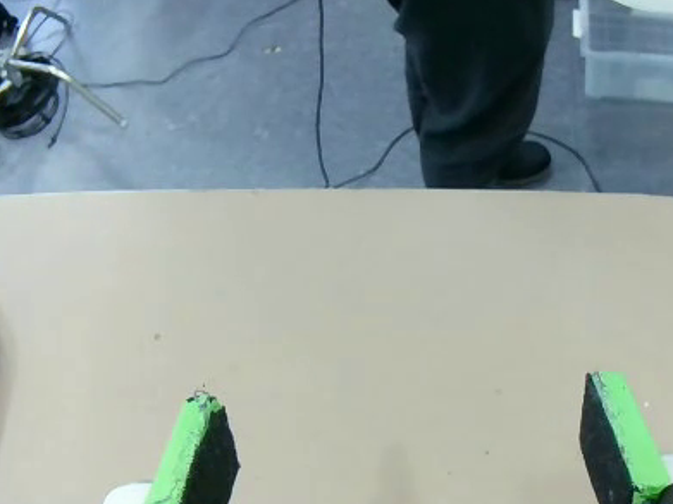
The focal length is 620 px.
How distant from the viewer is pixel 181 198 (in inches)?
16.05

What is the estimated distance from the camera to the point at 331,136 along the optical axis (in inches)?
65.18

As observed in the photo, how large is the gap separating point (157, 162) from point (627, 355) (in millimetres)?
1703

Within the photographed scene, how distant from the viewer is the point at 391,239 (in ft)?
1.128

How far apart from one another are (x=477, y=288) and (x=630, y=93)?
1195mm

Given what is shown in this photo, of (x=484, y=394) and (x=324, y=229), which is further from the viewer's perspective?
(x=324, y=229)

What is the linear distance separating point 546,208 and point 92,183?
69.05 inches

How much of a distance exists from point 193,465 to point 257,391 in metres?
0.207

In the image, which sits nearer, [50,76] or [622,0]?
[622,0]

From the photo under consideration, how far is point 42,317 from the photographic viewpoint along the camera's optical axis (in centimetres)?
38.7

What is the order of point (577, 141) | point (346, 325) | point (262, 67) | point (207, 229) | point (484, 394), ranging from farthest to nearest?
1. point (262, 67)
2. point (577, 141)
3. point (207, 229)
4. point (346, 325)
5. point (484, 394)

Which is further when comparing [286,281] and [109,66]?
[109,66]

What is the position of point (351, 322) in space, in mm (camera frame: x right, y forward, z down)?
(8, 322, 36)

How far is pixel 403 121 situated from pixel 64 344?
1333 millimetres

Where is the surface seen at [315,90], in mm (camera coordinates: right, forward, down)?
(-67, 1774, -468)

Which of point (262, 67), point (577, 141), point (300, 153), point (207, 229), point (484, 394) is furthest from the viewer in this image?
point (262, 67)

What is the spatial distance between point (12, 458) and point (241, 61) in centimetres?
177.4

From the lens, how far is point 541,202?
331 millimetres

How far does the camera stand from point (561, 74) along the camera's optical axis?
55.40 inches

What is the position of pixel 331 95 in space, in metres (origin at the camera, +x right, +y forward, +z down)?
(-0.021, 1.741, -0.444)

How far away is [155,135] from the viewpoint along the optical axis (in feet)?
6.112

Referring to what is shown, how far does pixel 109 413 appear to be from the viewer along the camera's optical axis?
333mm

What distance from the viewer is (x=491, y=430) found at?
0.271m
